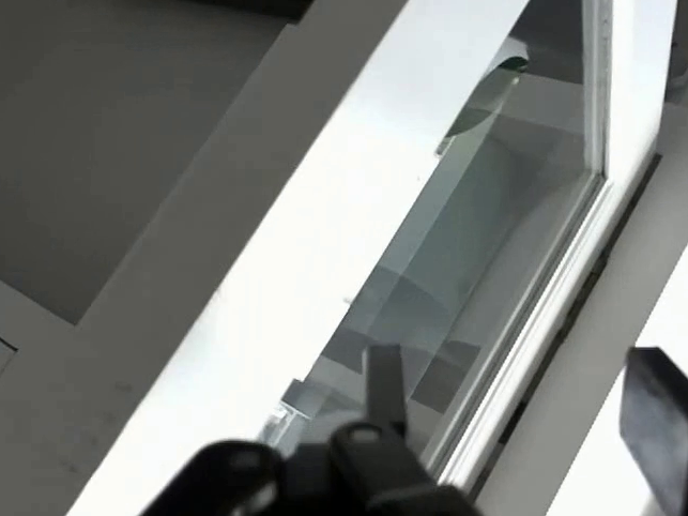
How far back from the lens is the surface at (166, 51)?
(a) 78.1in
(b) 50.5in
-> (b)
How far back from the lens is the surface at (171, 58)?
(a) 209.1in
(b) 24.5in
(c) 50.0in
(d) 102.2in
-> (c)
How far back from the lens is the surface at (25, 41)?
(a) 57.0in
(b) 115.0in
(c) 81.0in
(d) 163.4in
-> (a)
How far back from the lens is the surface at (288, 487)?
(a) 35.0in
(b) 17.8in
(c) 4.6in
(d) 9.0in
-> (c)
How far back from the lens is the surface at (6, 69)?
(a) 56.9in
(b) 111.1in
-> (a)
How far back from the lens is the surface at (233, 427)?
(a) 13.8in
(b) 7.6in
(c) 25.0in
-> (b)
